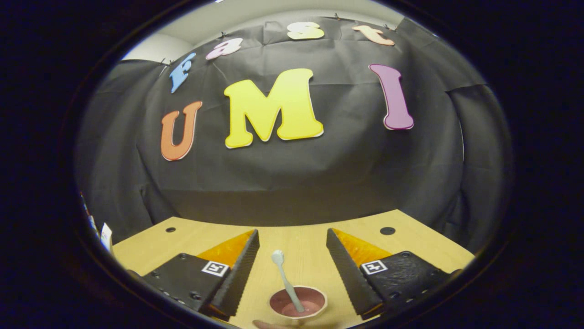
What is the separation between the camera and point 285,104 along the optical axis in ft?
1.507

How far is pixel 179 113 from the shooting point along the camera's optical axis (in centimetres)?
47.3

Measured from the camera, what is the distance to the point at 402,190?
1.443 feet

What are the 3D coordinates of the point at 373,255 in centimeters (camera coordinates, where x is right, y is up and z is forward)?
(6.1, -7.4, 7.9)

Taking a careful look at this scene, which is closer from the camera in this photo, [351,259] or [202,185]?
[351,259]

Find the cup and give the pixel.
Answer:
[313,301]

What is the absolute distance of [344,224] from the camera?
0.460 m

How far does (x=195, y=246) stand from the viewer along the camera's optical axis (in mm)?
322

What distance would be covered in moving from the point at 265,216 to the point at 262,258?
0.200 metres

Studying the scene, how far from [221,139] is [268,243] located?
437 mm

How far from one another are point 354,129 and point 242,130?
380mm

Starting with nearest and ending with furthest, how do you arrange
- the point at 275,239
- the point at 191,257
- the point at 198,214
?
1. the point at 191,257
2. the point at 275,239
3. the point at 198,214

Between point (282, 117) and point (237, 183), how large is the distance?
297mm

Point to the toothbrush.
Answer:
(289, 288)

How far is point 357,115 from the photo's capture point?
422 millimetres

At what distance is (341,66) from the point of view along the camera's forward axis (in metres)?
0.421

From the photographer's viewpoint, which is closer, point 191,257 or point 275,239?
point 191,257

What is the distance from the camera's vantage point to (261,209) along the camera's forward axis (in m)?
0.490

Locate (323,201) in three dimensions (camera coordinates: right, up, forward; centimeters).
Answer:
(10.2, -12.8, 47.5)
